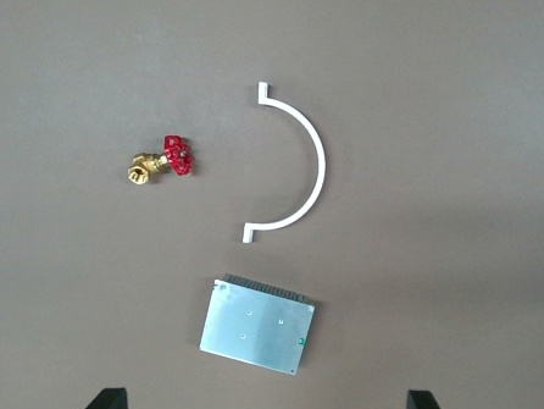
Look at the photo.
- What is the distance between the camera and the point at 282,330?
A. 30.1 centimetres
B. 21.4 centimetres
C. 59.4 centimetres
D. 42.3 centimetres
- C
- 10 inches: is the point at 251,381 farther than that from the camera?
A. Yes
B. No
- A
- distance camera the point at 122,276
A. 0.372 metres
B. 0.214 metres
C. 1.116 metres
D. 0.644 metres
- D
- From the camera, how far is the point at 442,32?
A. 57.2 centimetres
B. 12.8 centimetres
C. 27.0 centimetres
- A
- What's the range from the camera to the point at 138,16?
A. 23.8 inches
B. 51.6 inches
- A
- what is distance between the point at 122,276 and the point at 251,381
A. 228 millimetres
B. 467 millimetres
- A
